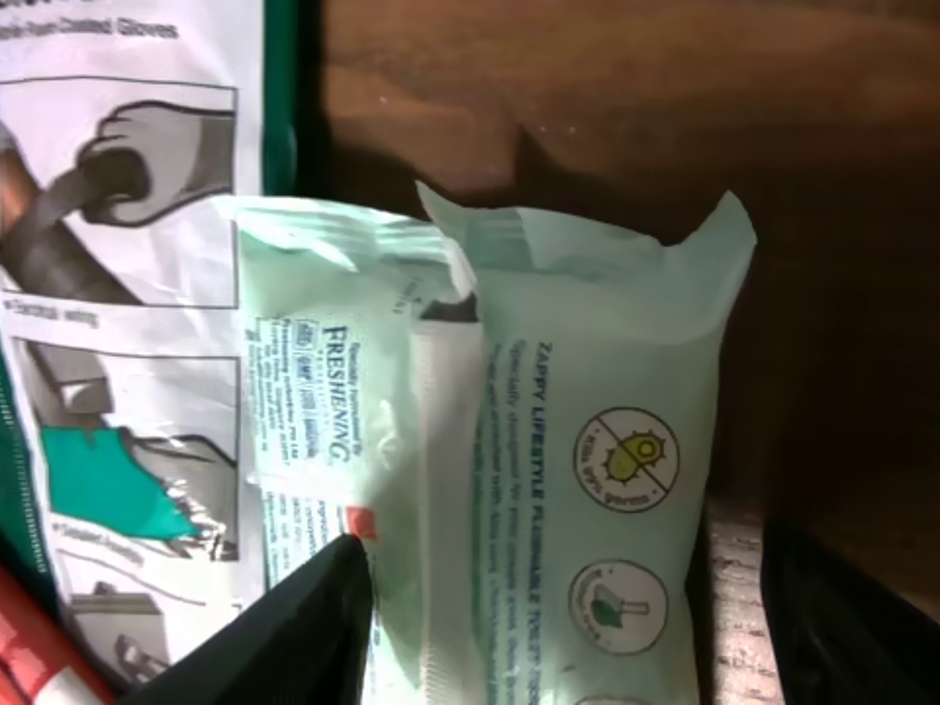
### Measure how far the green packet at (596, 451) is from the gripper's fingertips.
Looks like 0.025 metres.

